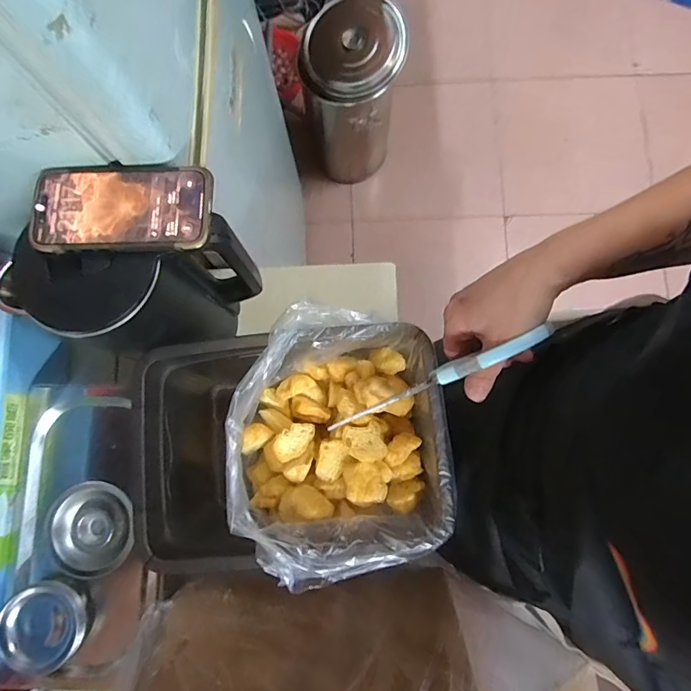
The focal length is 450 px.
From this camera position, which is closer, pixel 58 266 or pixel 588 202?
pixel 58 266

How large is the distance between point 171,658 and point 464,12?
200.3 centimetres

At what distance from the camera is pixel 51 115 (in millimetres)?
339

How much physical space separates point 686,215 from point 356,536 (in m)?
0.382

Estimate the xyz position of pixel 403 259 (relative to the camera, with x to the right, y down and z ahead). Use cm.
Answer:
(19.8, -29.0, 150.5)

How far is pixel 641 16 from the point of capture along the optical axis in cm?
155.1

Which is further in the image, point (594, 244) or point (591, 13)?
point (591, 13)

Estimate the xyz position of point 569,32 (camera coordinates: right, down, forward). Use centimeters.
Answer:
(79.4, -110.7, 157.7)

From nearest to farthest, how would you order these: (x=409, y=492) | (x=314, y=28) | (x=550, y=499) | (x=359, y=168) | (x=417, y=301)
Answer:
(x=550, y=499)
(x=409, y=492)
(x=314, y=28)
(x=359, y=168)
(x=417, y=301)

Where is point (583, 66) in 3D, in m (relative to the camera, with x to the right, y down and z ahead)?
(0.830, -0.973, 1.552)

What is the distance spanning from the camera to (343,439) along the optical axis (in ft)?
1.522

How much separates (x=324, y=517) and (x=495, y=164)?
138.9 centimetres

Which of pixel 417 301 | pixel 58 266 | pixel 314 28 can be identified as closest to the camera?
pixel 58 266

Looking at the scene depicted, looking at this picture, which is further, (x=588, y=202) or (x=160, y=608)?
(x=588, y=202)

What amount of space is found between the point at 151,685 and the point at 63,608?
0.158 m

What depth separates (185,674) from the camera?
1.318ft

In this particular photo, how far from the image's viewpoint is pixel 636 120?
148.3 centimetres

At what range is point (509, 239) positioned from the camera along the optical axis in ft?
4.878

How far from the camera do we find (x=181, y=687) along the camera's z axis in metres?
0.392

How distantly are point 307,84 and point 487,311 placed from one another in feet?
3.334

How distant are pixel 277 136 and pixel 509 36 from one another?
99.7cm

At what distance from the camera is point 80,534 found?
0.506 meters

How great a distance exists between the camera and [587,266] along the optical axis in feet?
1.166
